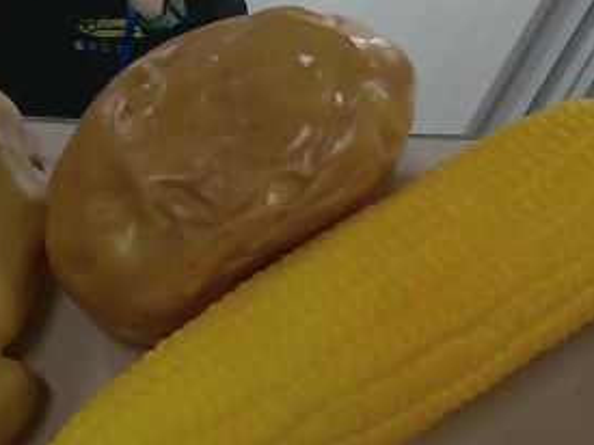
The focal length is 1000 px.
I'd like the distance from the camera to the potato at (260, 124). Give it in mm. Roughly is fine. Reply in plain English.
It's 177 mm away.
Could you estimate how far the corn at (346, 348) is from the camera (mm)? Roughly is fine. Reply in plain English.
About 162 mm.
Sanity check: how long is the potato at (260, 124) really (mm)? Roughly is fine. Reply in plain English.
75 mm, roughly.
